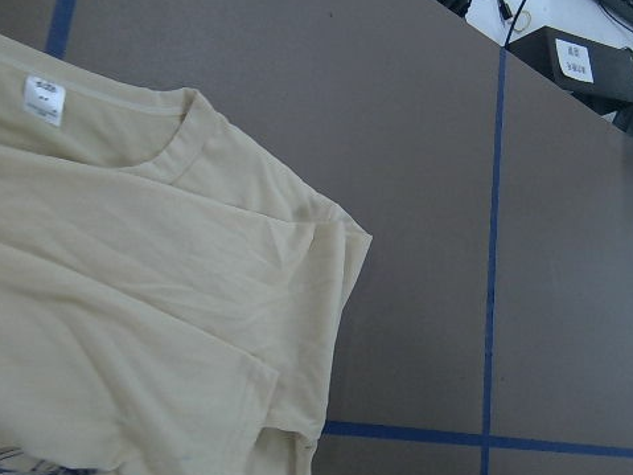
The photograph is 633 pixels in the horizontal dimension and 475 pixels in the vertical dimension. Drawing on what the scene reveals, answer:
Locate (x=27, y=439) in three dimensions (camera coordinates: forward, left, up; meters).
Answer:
(0.321, 0.149, -0.105)

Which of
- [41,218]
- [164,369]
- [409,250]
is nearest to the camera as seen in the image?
[41,218]

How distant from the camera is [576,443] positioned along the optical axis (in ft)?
2.00

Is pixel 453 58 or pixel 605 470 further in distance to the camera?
pixel 605 470

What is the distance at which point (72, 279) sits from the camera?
349 mm

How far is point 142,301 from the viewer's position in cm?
37.1

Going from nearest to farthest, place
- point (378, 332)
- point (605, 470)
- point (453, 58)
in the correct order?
1. point (378, 332)
2. point (453, 58)
3. point (605, 470)

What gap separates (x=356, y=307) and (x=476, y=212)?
0.584 feet

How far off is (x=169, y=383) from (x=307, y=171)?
185 mm

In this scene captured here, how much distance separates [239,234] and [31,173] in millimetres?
131

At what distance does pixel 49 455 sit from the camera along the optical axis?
12.84 inches

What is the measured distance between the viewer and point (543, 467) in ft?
1.88

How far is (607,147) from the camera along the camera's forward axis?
746 mm

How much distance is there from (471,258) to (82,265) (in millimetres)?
344

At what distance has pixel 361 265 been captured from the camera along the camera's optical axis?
460mm

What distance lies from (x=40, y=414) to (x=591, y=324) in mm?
562

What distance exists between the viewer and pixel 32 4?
1.202 ft

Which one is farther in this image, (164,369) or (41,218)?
(164,369)

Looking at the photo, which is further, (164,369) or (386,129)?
(386,129)

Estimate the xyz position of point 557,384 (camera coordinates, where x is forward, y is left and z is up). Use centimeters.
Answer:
(60.7, -24.5, -14.9)

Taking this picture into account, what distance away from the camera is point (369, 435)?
0.46m

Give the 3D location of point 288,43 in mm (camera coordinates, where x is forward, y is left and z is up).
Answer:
(474, 21, 147)
